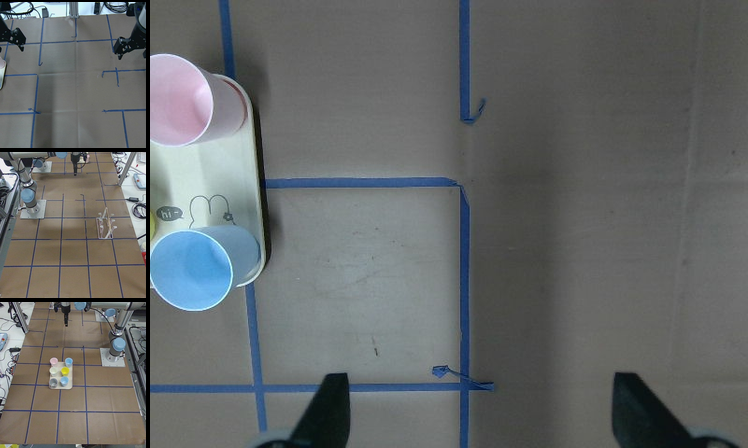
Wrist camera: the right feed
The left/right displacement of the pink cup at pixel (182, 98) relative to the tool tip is 28.6 centimetres to the left.
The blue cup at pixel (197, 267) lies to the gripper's left.
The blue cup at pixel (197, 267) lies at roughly 44.9 centimetres from the camera.
